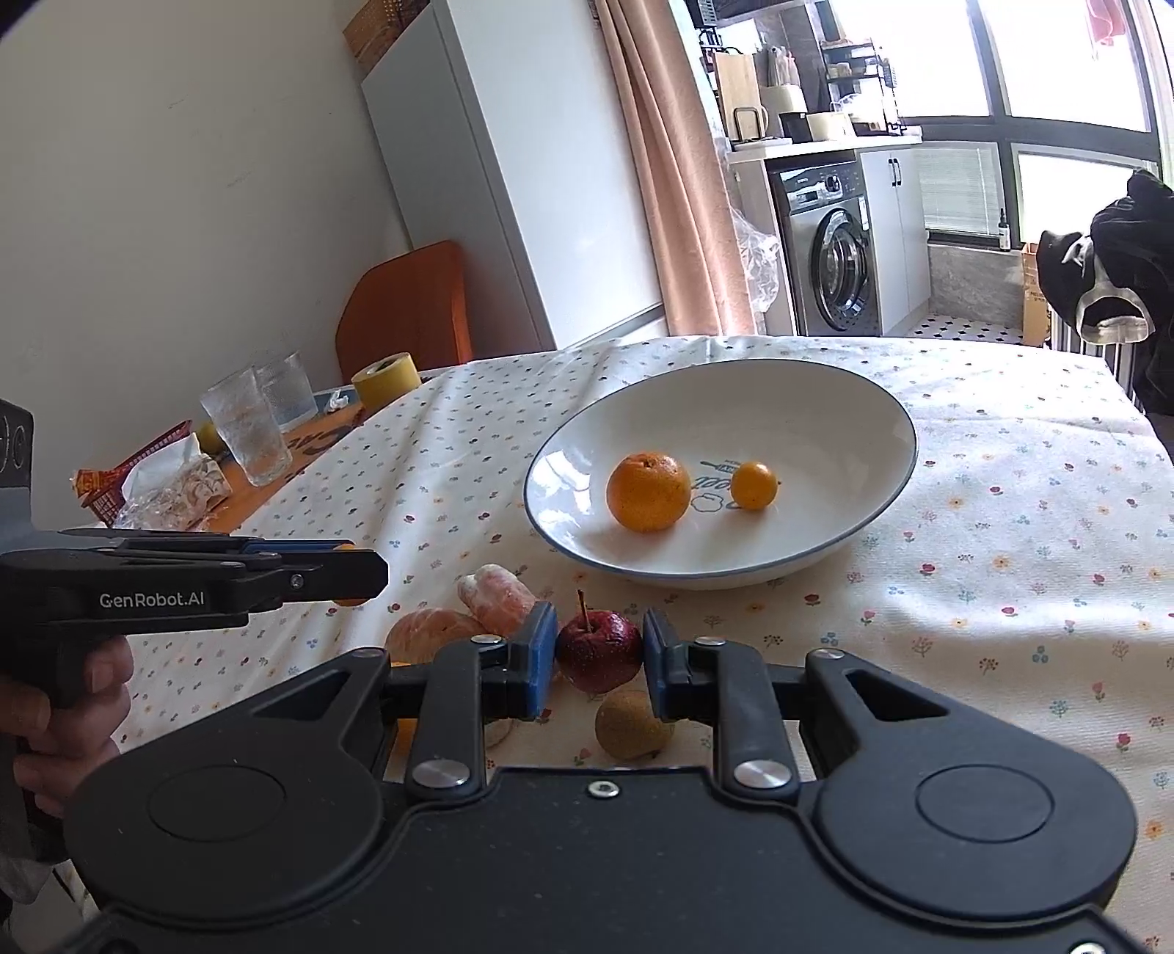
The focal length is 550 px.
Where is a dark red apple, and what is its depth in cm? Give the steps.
Location: (596, 650)
Edge pixels: (561, 669), (637, 630)
Size in the image = sqrt((637 - 561)^2 + (669 - 630)^2) = 85 px
Real size: about 2.0 cm
Depth = focal length * real size / size in the image = 550 * 2.0 / 85 = 12.9 cm
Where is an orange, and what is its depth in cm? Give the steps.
Location: (650, 488)
Edge pixels: (607, 492), (690, 492)
Size in the image = 690 - 607 = 83 px
Real size: about 4.2 cm
Depth = focal length * real size / size in the image = 550 * 4.2 / 83 = 27.8 cm
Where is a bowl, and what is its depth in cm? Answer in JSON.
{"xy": [837, 439], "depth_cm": 28.7}
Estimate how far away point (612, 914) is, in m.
0.037
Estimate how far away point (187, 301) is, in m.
0.994
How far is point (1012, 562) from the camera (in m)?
0.193
